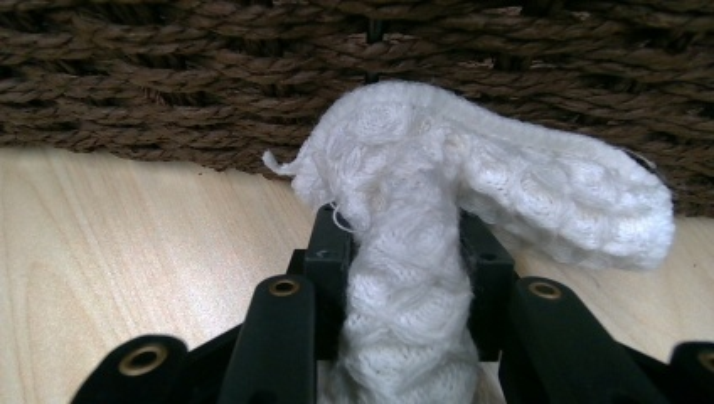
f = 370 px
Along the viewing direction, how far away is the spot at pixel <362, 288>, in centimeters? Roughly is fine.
It's 7 centimeters away.

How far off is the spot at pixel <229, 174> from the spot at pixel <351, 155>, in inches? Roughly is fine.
It comes to 3 inches.

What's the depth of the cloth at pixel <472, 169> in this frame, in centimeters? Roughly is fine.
8 centimeters from the camera.

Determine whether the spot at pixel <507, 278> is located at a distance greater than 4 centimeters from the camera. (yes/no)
Yes.

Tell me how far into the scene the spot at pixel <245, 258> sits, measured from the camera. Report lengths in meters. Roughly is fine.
0.12 meters from the camera.

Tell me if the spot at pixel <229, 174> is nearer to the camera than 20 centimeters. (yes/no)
Yes.

